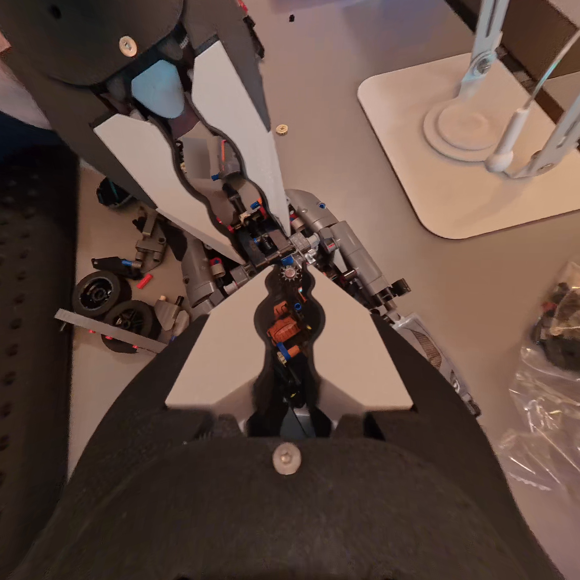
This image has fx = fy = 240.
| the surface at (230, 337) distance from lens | 8.3 centimeters |
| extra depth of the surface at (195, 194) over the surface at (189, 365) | 6.5 centimeters |
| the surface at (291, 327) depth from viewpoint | 15.8 centimeters |
